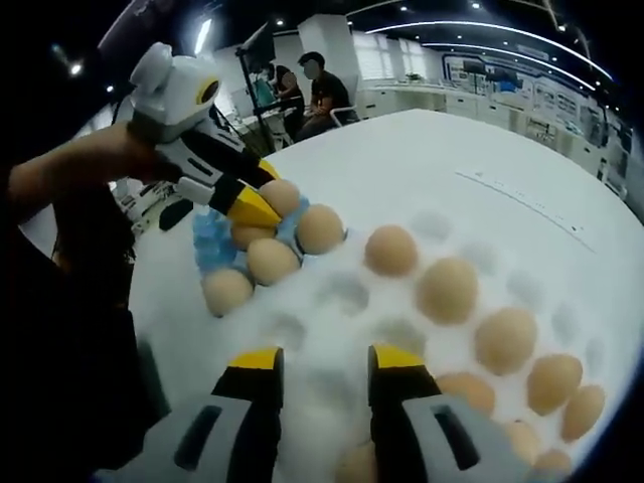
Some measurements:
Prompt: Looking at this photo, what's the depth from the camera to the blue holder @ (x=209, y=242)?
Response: ~0.238 m

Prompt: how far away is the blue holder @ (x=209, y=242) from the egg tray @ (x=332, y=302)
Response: ~0.184 m

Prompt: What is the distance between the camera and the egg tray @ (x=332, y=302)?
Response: ~0.142 m

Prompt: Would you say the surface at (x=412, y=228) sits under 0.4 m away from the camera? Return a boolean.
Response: true

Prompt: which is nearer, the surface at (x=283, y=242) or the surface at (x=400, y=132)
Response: the surface at (x=283, y=242)

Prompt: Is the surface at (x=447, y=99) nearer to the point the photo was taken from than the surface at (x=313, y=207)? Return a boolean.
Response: false

